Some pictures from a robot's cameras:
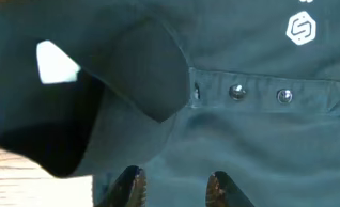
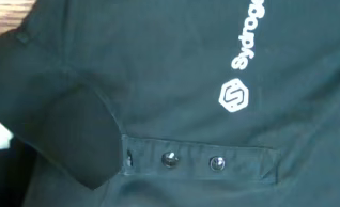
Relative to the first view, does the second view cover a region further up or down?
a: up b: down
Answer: a
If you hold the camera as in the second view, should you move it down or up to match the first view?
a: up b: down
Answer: b
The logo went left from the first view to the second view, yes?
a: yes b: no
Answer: a
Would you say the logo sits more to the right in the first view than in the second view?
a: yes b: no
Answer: a
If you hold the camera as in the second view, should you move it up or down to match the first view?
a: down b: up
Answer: a
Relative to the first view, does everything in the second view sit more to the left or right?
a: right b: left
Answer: b
